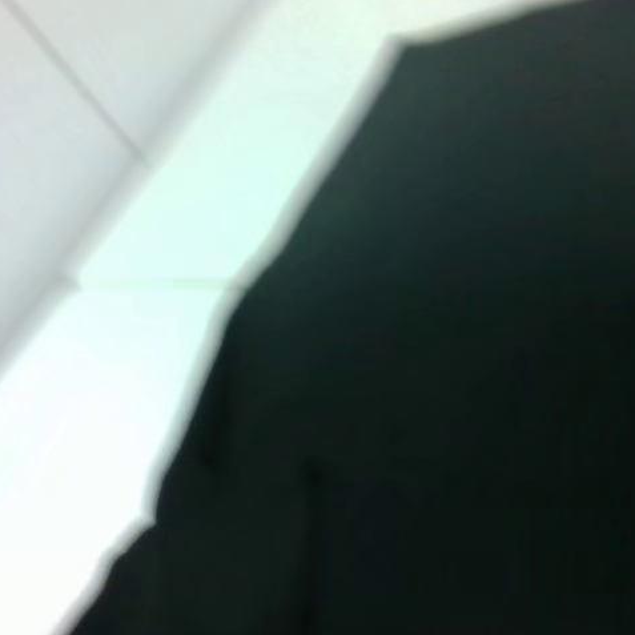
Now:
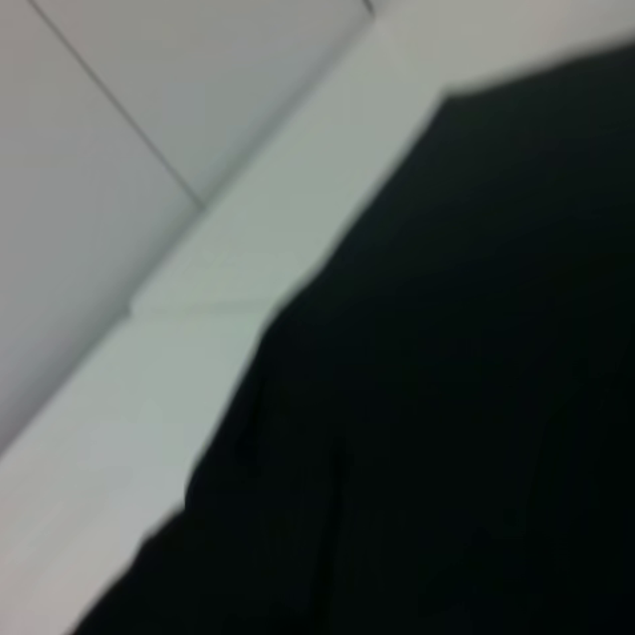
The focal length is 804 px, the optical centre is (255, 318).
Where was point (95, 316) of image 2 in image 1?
[29, 283]
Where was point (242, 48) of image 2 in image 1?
out of view
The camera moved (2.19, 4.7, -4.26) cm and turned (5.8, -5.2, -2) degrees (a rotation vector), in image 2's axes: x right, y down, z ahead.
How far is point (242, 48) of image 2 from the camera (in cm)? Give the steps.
In image 1: out of view, so can't triangulate
Depth ≈ 100.8 cm
